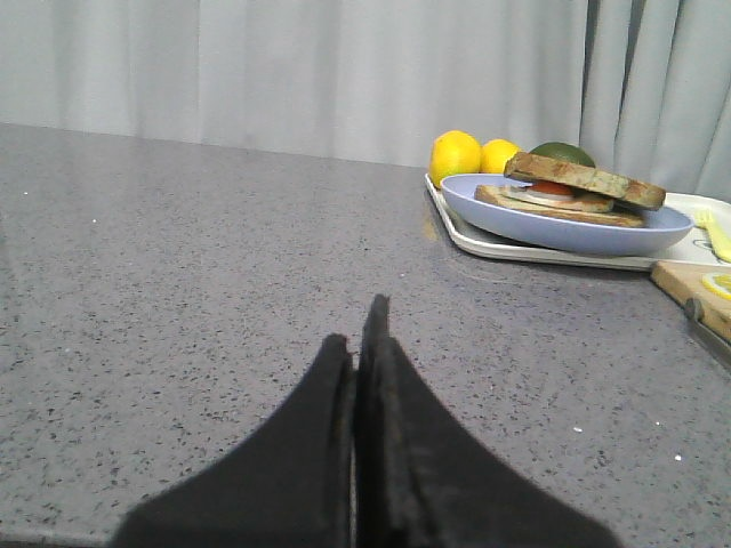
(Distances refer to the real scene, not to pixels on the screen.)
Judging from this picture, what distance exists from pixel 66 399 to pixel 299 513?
0.767ft

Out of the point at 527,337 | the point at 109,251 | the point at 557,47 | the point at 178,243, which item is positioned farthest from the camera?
the point at 557,47

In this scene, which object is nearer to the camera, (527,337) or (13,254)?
(527,337)

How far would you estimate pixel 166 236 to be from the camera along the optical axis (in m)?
0.447

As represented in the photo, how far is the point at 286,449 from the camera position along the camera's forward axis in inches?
2.87

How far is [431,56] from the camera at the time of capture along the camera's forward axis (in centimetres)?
73.9

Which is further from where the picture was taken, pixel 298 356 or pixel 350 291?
pixel 350 291

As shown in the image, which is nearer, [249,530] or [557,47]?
[249,530]

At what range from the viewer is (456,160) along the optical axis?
25.00 inches

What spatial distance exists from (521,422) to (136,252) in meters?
0.291

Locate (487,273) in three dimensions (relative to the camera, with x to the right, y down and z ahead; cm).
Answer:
(9.4, 1.9, 43.8)

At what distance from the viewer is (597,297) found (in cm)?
41.7

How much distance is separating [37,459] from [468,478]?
0.210 m

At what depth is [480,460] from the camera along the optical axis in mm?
73

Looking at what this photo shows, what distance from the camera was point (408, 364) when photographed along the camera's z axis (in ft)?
0.344

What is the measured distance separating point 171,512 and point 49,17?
2.699 ft

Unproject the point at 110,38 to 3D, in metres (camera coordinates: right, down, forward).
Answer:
(-0.328, -0.270, 0.724)

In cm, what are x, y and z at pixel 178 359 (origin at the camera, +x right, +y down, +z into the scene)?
(-9.6, 5.7, 28.9)

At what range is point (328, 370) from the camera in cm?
10.3

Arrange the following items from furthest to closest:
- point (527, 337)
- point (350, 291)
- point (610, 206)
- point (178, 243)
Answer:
point (610, 206) > point (178, 243) > point (350, 291) > point (527, 337)

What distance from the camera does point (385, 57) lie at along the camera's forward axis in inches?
29.12

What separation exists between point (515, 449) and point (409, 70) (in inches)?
23.35

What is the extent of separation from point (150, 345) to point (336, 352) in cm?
21.7
